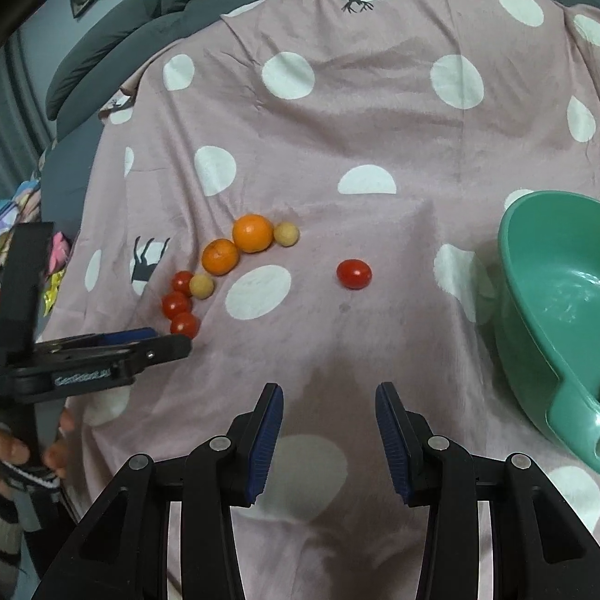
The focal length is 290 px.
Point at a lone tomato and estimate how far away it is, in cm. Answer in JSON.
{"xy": [354, 273], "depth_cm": 22.7}
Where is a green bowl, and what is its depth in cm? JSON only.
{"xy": [564, 277], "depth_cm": 18.5}
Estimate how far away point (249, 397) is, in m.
0.192
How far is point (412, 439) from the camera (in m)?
0.078
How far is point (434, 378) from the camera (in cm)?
15.0
